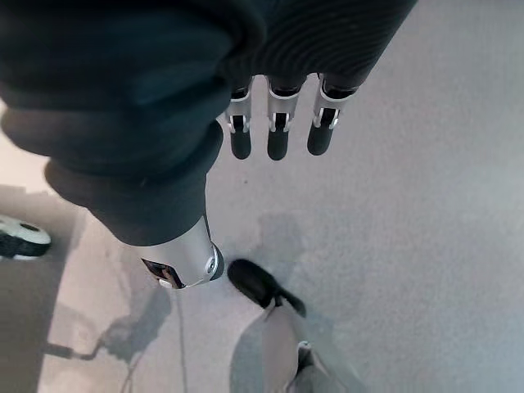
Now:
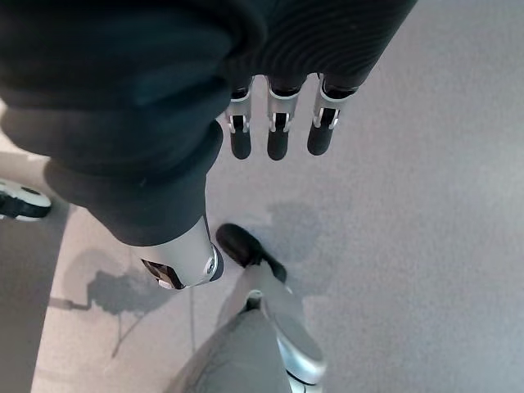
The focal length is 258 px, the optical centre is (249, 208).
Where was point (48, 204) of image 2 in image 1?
[48, 240]
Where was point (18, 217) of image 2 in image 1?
[15, 256]
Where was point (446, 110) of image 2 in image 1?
[452, 140]
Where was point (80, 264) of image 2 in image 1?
[81, 305]
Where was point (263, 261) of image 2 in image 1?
[282, 299]
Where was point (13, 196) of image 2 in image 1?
[12, 234]
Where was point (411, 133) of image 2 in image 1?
[420, 161]
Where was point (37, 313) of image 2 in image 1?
[32, 361]
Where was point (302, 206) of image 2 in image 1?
[316, 237]
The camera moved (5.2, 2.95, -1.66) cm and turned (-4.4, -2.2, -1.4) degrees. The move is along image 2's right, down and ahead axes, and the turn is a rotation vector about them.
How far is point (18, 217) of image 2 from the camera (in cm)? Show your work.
In image 1: (15, 256)
Lens distortion: small
With the camera's turn undone = (15, 256) rotated by (4.4, 2.2, 1.4) degrees = (34, 229)
Shift in x = 34 - 18 = 16 px
Pixels from centre = 34 - 249 = -215 px
Depth = (focal length * move right - pixels from centre * move ahead) / shift = (258 * 5.2 - (-215) * (-1.66)) / 16 = (1341.6 - 356.9) / 16 = 984.7 / 16 = 61.5 cm
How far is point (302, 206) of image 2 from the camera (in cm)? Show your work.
In image 1: (316, 237)
Lens distortion: small
With the camera's turn undone = (316, 237) rotated by (4.4, 2.2, 1.4) degrees = (326, 219)
Shift in x = 326 - 302 = 24 px
Pixels from centre = 326 - 249 = 77 px
Depth = (focal length * move right - pixels from centre * move ahead) / shift = (258 * 5.2 - 77 * (-1.66)) / 24 = (1341.6 - (-127.82)) / 24 = 1469.42 / 24 = 61.2 cm
